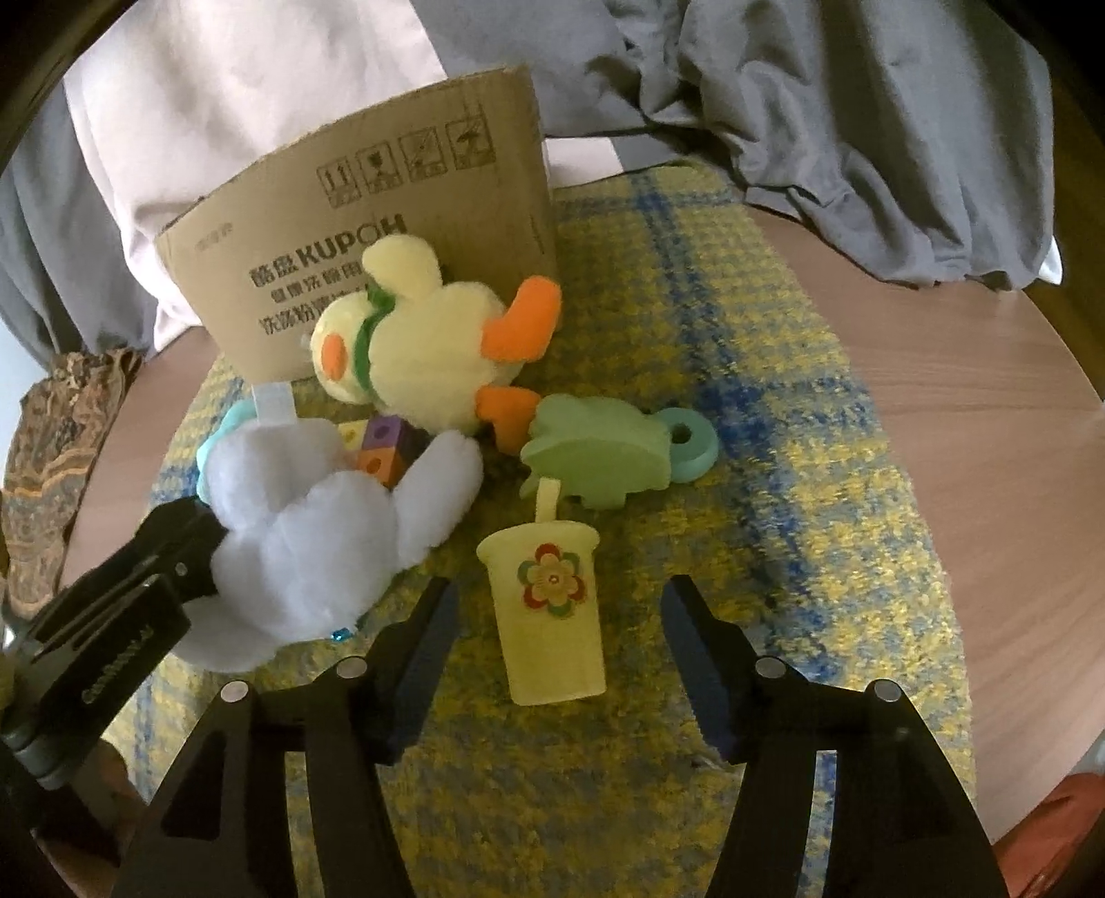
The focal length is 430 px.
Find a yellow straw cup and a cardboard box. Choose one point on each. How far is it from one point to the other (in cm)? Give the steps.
Yellow straw cup: at (539, 566), depth ≈ 12.9 cm
Cardboard box: at (443, 163), depth ≈ 14.2 cm
Difference in the image plane ≈ 16.7 cm
Depth difference = 14.2 - 12.9 = 1.3 cm
Distance = √(difference in the image plane² + depth difference²) = √(16.7² + 1.3²) = 16.8 cm
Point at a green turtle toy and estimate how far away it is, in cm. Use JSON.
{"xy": [608, 450], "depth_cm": 14.1}
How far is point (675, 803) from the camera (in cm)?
10.9
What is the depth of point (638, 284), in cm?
25.6
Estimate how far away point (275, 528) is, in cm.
12.2
